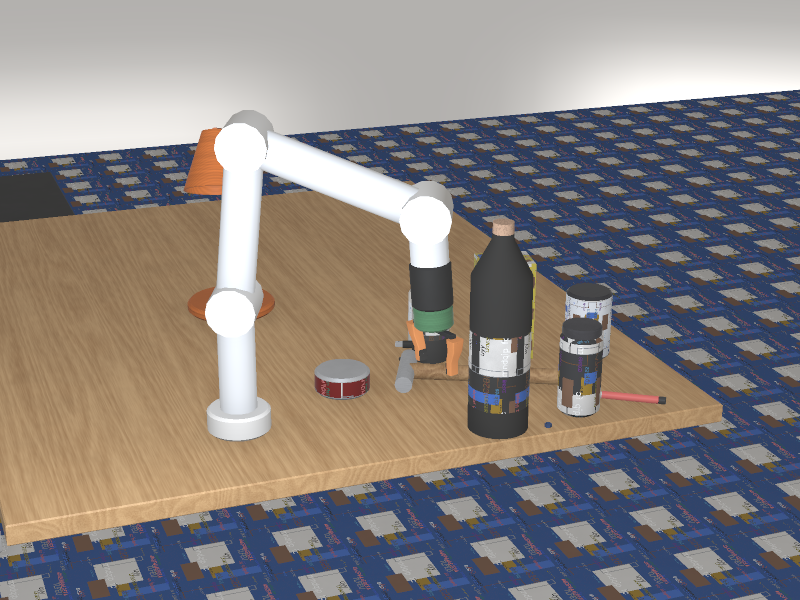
- What depth would a depth sensor at the camera report for the marker at (633, 397)? Measure in m.
- about 2.2 m
- How far is the bottle at (500, 338) to point (192, 319)? Measure in m.
- about 0.7 m
- Could you tell me how far apart the can at (342, 379) and the jar at (580, 367) really are? Measure in m.
- about 0.4 m
- Please give distance of point (727, 571) from the marker at (633, 397). Measure in m.
- about 1.2 m
- Give me the range from the camera to point (510, 413). Measure in m.
- about 2.1 m
